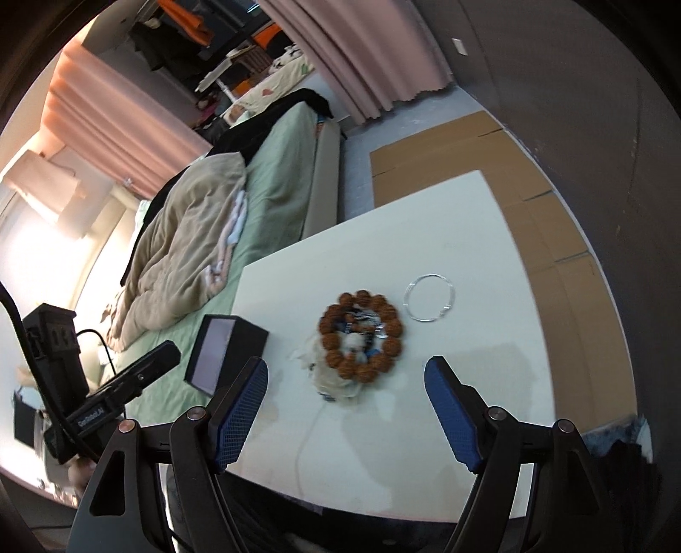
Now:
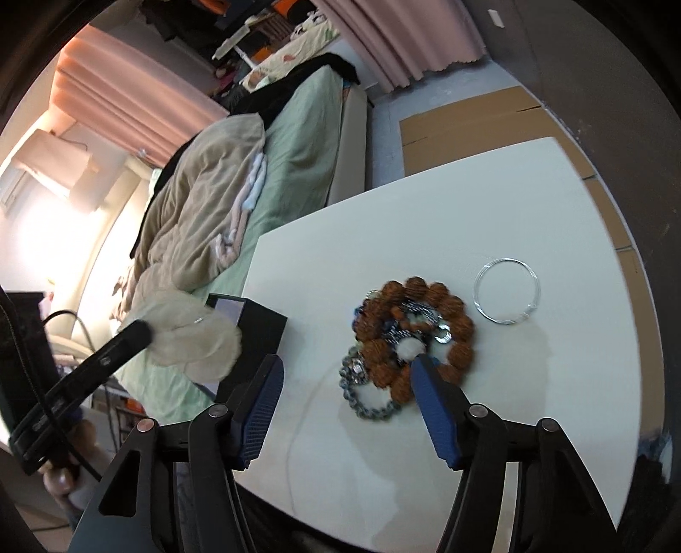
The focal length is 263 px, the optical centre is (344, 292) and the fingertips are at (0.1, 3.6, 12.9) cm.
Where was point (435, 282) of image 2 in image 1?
[376, 294]
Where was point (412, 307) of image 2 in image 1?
[360, 315]
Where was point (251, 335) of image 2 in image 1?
[239, 347]
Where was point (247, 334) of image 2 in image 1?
[236, 347]
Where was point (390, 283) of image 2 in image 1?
[344, 294]
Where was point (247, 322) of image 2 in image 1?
[237, 337]
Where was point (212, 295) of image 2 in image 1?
[207, 315]
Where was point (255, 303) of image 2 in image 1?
[243, 320]
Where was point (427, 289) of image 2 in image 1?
[370, 299]
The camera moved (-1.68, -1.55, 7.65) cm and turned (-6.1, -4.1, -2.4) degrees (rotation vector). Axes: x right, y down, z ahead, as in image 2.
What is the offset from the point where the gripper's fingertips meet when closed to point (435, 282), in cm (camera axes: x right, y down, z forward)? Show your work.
In image 1: (376, 294)
Lens distortion: too large to triangulate
Depth by eye ~ 18.8 cm
Right of the camera ~ 6.8 cm
Down from the camera ~ -0.7 cm
From the fingertips = (right, down, depth) - fingertips = (6.8, -0.7, 18.8) - (0.1, 3.6, 12.9) = (6.7, -4.3, 5.9) cm
Would closing now pinch that exact spot? no
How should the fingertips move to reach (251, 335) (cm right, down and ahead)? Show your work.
In image 1: (239, 347)
Lens distortion: small
With the camera's turn undone = (239, 347) rotated by (6.1, 4.1, 2.4) degrees = (260, 313)
Shift in y = 313 - 335 = -22 px
Pixels from centre = 313 - 292 = 21 px
Depth = (focal length * move down - pixels from centre * move ahead) / shift = (263 * (-1.55) - 21 * 7.65) / (-22) = (-407.65 - 160.65) / (-22) = -568.3 / (-22) = 25.8 cm
Right of the camera ~ -9.6 cm
Down from the camera ~ 4.5 cm
From the fingertips = (right, down, depth) - fingertips = (-9.6, 4.5, 25.8) - (0.1, 3.6, 12.9) = (-9.7, 0.9, 12.9) cm
Would closing now pinch that exact spot? no
